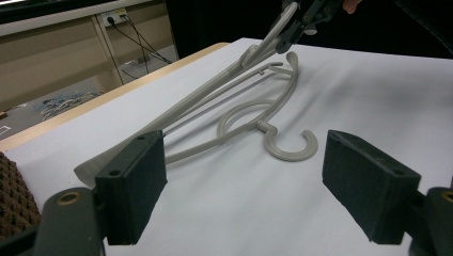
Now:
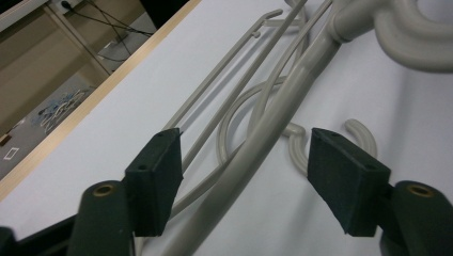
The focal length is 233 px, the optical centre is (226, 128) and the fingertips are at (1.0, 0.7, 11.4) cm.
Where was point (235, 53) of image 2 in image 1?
[243, 81]
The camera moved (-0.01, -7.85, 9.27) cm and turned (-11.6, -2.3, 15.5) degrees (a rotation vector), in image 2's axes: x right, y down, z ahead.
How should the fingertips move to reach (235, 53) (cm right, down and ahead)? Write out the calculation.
In image 1: (243, 81)
Lens distortion: small
Corrected for the turn = (243, 81) rotated by (11.6, 2.3, -15.5) degrees = (233, 25)
Disparity in y = 25 - 53 = -28 px
Pixels from centre = 25 - 128 = -103 px
Depth = (focal length * move down - pixels from centre * move ahead) / disparity = (233 * (-7.85) - (-103) * 9.27) / (-28) = (-1829.05 - (-954.81)) / (-28) = -874.24 / (-28) = 31.2 cm
Right of the camera = (x - centre x) * depth / focal length = (235 - 226) * 31.2 / 233 = 1.2 cm
Down from the camera = (y - centre y) * depth / focal length = (53 - 128) * 31.2 / 233 = -10.0 cm
From the fingertips = (right, down, depth) - fingertips = (1.2, -10.0, 31.2) - (1.0, 0.7, 11.4) = (0.2, -10.7, 19.8) cm
Between the fingers? no
